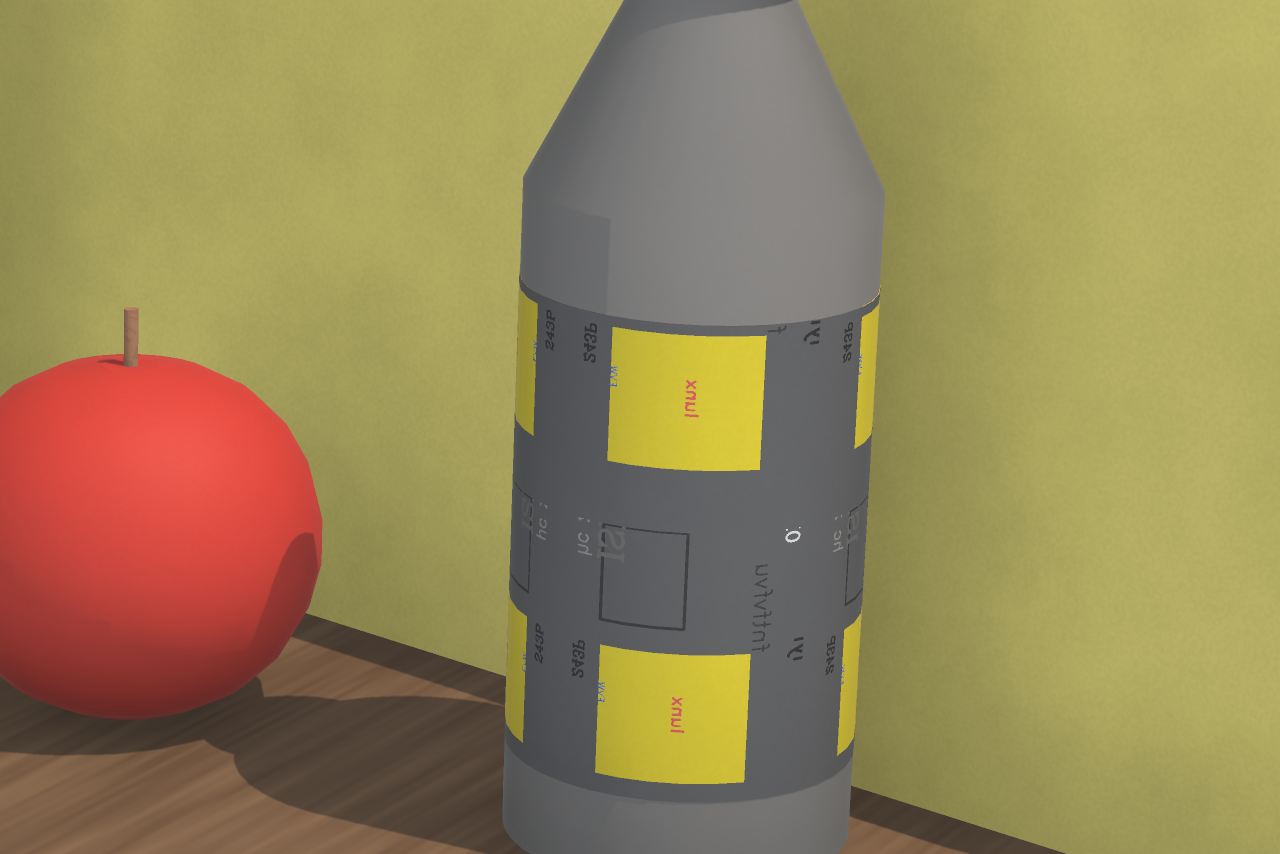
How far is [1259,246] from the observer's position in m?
0.653

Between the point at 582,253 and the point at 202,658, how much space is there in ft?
0.372

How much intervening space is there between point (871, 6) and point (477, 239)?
100 mm

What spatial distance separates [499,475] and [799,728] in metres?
0.107

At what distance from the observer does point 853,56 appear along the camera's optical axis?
69.5cm

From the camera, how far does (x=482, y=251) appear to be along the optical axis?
755 millimetres

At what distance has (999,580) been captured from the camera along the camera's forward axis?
697mm

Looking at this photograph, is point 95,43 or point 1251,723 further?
point 95,43

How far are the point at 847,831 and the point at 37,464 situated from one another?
0.493 ft

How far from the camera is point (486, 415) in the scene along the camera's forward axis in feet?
2.500

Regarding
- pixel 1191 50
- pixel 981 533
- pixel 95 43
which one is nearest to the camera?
pixel 1191 50

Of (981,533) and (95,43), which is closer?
(981,533)

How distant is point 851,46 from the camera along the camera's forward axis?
695 millimetres

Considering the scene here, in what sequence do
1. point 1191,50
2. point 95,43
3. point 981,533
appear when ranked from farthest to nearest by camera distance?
point 95,43
point 981,533
point 1191,50

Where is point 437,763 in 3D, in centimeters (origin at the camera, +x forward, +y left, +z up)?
(72.8, 3.5, -5.8)

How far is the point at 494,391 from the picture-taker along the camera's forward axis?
76.0 centimetres

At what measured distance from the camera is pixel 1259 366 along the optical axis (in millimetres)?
657

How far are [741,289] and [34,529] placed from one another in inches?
5.43

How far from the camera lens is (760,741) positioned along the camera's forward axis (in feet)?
2.211

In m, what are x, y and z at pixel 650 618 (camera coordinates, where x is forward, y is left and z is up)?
(0.666, -0.002, -0.030)

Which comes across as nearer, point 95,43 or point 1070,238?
point 1070,238

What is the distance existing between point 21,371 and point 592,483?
0.690ft

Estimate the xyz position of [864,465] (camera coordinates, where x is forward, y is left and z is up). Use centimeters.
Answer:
(67.9, -3.6, -0.6)
